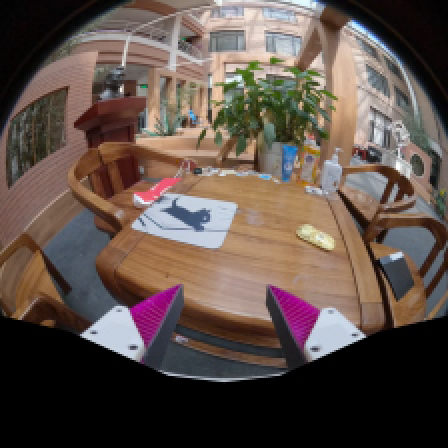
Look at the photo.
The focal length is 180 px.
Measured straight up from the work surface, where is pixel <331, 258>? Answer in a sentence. It's 0.0 centimetres up.
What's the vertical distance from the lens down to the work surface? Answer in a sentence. The camera is at 27.2 centimetres.
